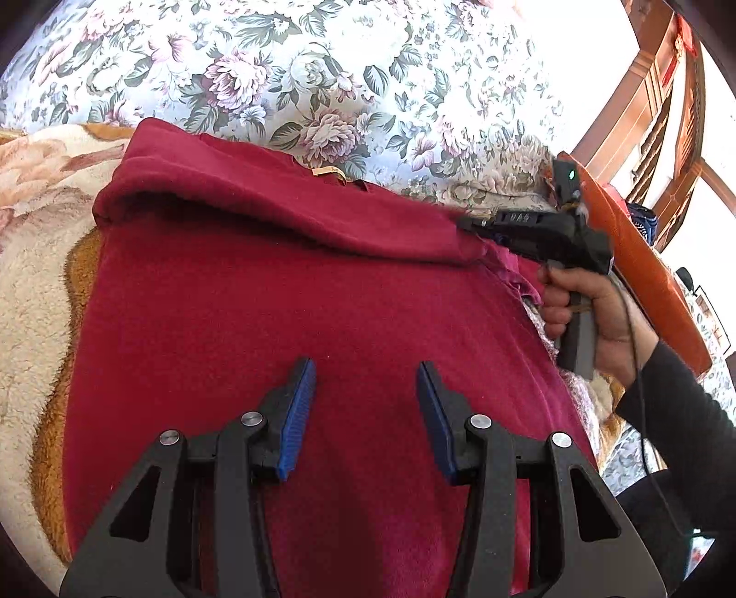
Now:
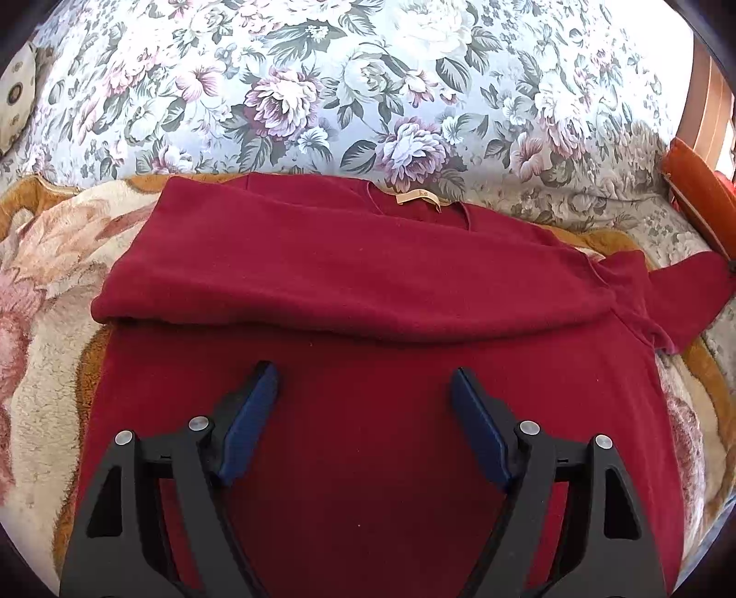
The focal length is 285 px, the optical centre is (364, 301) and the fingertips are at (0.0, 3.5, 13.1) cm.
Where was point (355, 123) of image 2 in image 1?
[290, 107]
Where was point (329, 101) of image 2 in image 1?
[273, 86]
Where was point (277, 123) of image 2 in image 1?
[227, 97]
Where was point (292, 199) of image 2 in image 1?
[239, 157]
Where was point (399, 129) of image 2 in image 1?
[323, 117]
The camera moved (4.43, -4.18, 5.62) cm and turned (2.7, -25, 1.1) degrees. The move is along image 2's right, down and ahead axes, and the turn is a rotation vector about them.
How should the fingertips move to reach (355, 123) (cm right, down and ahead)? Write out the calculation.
Same point in image 1: (290, 107)
Lens distortion: too large to triangulate
Depth by eye ≈ 25.7 cm
Right of the camera ≈ -0.9 cm
Down from the camera ≈ -18.7 cm
From the fingertips = (right, down, depth) - fingertips = (-0.9, -18.7, 25.7) - (0.0, 3.5, 13.1) = (-0.9, -22.2, 12.6) cm
Between the fingers? no
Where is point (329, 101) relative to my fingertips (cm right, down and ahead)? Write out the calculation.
Same point in image 1: (273, 86)
Lens distortion: too large to triangulate
Depth by eye ≈ 24.1 cm
Right of the camera ≈ -3.7 cm
Down from the camera ≈ -20.8 cm
From the fingertips = (right, down, depth) - fingertips = (-3.7, -20.8, 24.1) - (0.0, 3.5, 13.1) = (-3.7, -24.3, 11.0) cm
Between the fingers? no
